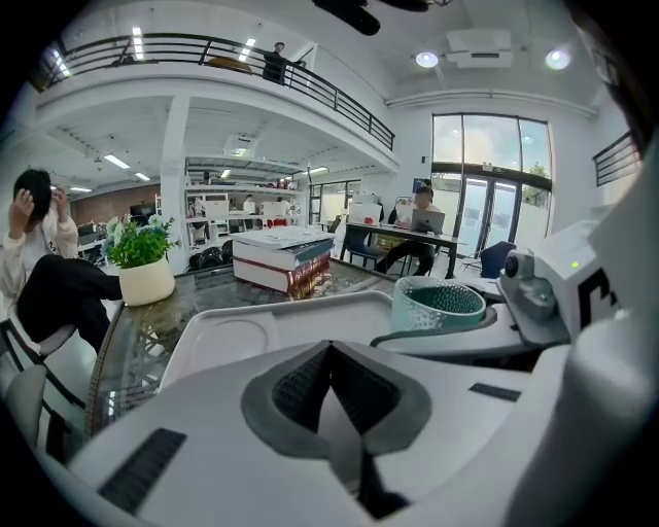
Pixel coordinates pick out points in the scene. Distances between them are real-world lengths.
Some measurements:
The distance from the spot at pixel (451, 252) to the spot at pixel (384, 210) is 4.23 m.
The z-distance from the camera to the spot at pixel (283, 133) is 2.69 m.
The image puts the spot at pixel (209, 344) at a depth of 0.14 m.
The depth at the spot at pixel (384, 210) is 4.75 m.
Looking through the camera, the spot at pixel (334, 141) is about 2.74 m away.
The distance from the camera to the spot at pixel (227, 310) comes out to 0.19 m.
